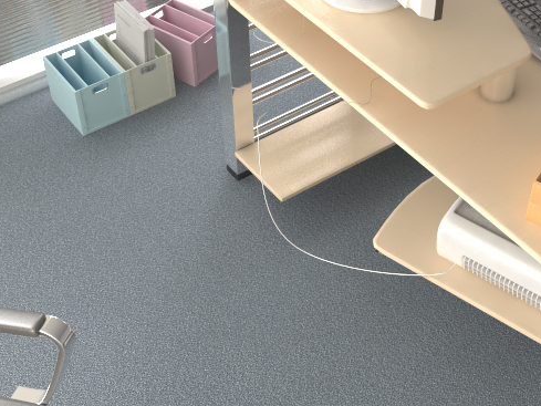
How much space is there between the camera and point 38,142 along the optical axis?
11.2 feet

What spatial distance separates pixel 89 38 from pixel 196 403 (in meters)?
1.67

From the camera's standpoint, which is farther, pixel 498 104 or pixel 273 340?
pixel 273 340

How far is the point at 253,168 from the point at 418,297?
0.66 metres

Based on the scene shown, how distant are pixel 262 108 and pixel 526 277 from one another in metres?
1.38

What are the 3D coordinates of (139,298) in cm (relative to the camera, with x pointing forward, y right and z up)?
(292, -38, -28)

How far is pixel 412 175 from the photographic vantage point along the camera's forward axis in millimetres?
3252

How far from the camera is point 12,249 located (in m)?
3.07

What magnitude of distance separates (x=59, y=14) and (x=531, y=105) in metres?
1.92

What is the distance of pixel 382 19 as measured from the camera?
236 centimetres

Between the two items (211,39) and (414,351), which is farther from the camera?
(211,39)

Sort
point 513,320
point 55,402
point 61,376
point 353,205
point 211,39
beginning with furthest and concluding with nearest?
point 211,39
point 353,205
point 55,402
point 513,320
point 61,376

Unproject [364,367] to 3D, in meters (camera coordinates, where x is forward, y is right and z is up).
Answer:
(2.72, 0.26, -0.45)

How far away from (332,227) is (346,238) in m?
0.07

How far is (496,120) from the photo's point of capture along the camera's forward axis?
232 cm

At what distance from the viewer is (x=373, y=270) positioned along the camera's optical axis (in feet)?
9.73

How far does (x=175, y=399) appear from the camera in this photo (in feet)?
8.76

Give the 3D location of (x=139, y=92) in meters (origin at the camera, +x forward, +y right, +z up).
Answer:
(3.46, -0.46, 0.39)

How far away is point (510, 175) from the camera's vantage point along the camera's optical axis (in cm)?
219

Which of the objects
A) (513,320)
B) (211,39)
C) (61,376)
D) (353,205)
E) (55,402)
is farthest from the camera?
(211,39)

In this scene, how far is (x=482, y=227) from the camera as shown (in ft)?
8.19

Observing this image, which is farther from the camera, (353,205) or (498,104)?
(353,205)

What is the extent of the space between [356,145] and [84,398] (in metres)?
1.15
